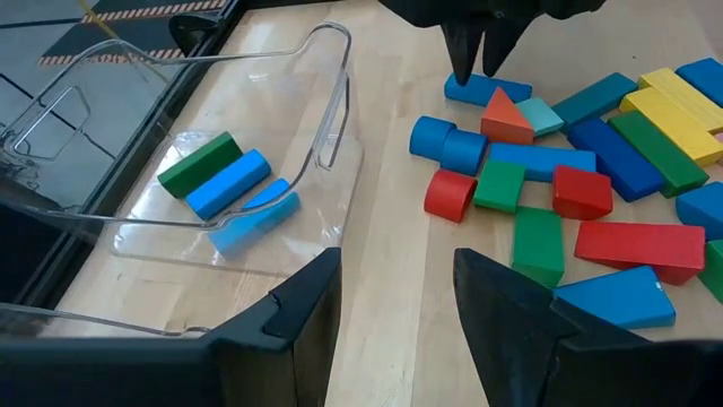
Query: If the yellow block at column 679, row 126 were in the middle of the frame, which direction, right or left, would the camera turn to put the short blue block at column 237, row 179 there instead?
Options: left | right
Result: left
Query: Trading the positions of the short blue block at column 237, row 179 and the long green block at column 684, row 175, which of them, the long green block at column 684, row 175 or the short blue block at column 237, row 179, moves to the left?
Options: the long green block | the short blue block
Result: the long green block
